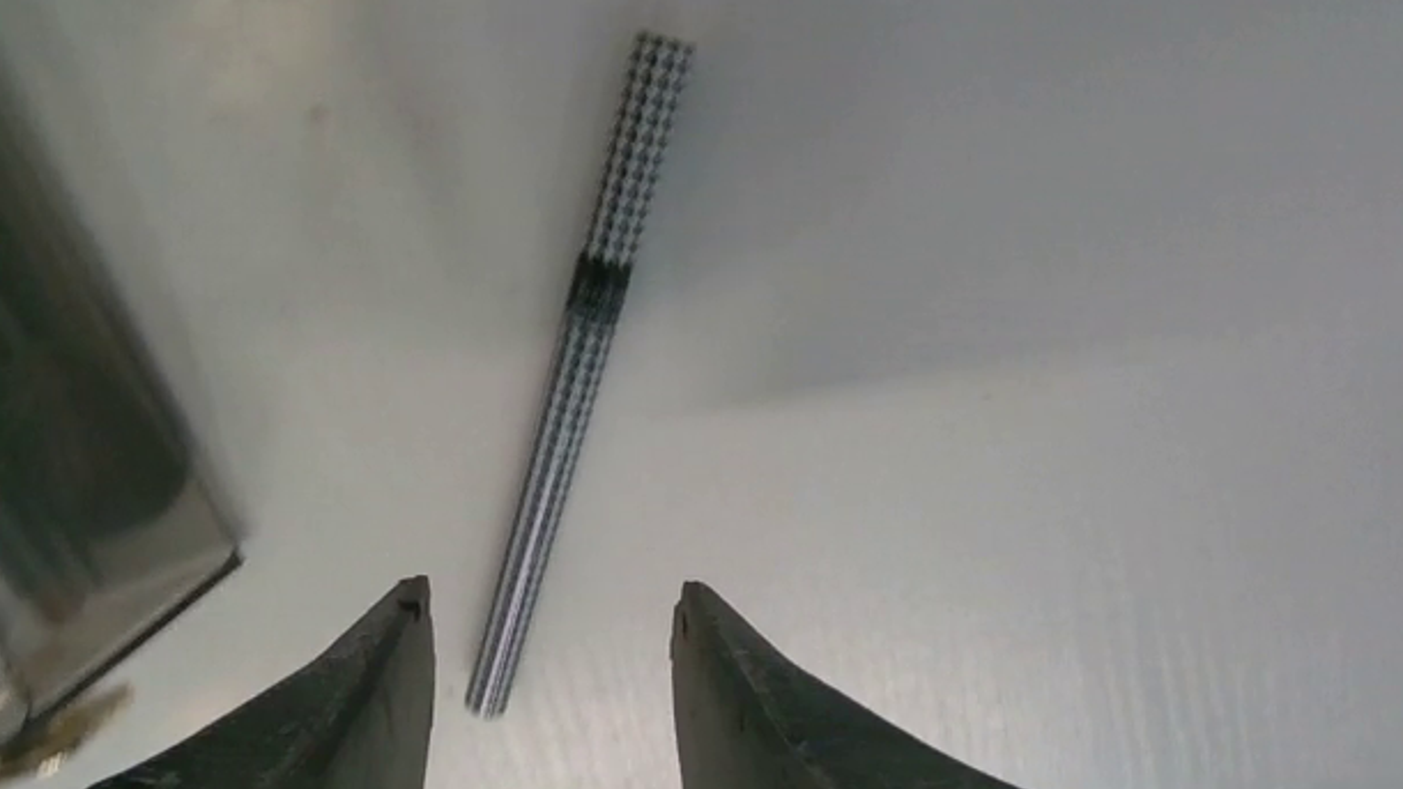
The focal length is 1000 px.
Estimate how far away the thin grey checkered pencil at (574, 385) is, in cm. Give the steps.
Real span ~ 13.3 cm
Edge pixels: (489, 716), (665, 37)
Span in pixels = sqrt((665 - 489)**2 + (716 - 37)**2) = 701 px
Depth = focal length * real span / span in pixels = 1000 * 13.3 / 701 = 19.0 cm
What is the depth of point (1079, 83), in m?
0.145
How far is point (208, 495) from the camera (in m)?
0.207
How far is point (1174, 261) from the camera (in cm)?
14.9
